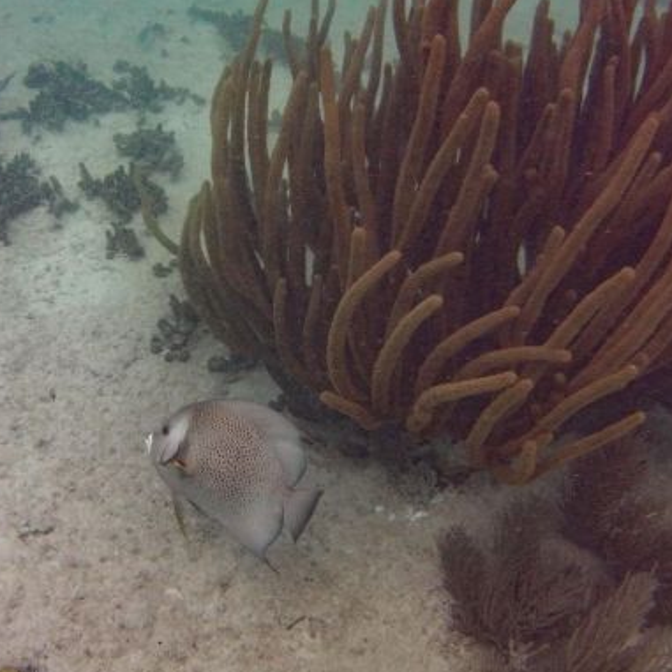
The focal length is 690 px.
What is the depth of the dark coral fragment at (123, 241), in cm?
461.3
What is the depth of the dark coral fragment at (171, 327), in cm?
383.4
